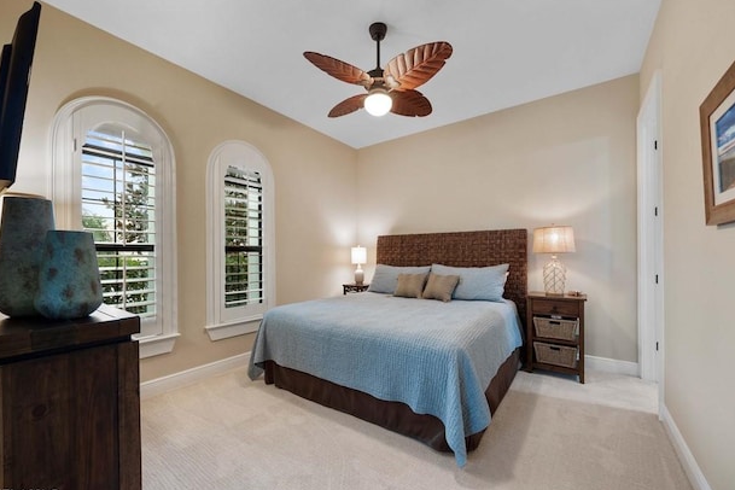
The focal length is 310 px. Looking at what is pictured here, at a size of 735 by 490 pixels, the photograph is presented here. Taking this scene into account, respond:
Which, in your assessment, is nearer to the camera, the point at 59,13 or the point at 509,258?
the point at 59,13

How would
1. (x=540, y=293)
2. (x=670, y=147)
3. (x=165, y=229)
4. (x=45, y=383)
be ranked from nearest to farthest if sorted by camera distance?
(x=45, y=383)
(x=670, y=147)
(x=165, y=229)
(x=540, y=293)

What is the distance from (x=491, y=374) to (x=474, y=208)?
2.37 m

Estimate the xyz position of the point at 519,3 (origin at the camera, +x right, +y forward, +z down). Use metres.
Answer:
(1.06, 2.25, -1.69)

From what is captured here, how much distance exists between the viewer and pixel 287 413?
7.68 ft

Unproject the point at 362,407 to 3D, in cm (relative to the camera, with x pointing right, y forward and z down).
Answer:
(-4, 225, 117)

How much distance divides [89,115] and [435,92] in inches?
122

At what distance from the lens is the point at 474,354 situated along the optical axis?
1978mm

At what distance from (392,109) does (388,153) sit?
224cm

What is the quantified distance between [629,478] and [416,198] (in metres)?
3.49

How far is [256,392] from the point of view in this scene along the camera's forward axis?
269cm

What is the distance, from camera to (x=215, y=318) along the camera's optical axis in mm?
3121

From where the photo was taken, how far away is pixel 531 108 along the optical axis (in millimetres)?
3694

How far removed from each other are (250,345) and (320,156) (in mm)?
2677

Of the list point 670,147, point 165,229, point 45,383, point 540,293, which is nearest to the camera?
point 45,383

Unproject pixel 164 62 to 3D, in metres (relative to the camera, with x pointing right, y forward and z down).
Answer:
(-1.84, 2.82, -1.65)

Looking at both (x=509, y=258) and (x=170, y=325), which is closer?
(x=170, y=325)

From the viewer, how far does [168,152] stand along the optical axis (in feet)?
9.14

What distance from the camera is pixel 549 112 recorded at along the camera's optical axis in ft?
11.8

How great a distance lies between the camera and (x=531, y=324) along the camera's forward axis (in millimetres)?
3173

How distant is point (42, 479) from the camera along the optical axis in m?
0.62

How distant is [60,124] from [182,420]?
2309 mm

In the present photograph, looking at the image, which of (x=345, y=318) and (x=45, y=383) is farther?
(x=345, y=318)
